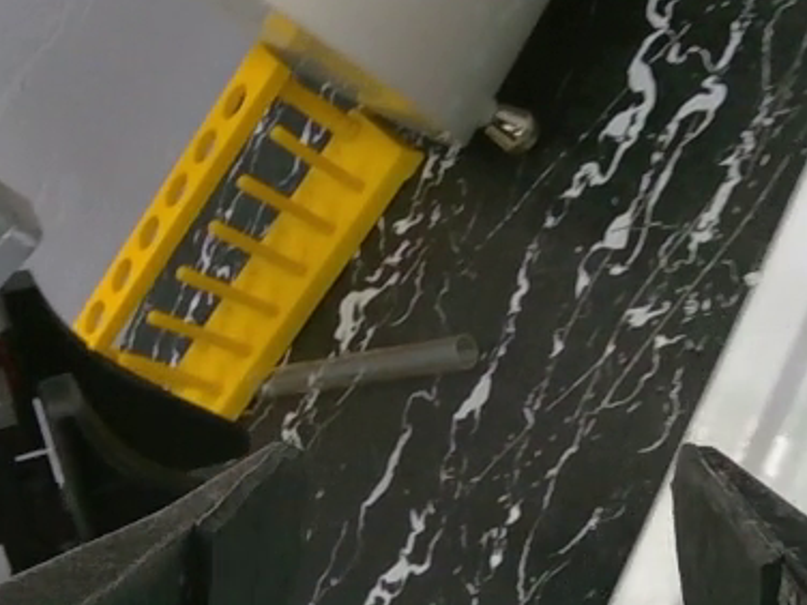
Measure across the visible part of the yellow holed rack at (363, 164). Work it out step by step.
Physical span ≈ 11.4 cm
Edges: (162, 187), (322, 294)
Span in pixels = √((322 - 162)² + (294 - 187)²) = 192 px
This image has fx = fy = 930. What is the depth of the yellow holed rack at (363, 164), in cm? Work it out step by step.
Distance = focal length · physical span / span in pixels = 930 · 11.4 / 192 = 55.2 cm
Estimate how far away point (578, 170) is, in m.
0.482
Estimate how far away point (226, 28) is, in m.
0.769
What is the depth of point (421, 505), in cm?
47.5
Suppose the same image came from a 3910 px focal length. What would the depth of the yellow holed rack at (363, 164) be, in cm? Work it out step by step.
Distance = focal length · physical span / span in pixels = 3910 · 11.4 / 192 = 232.2 cm
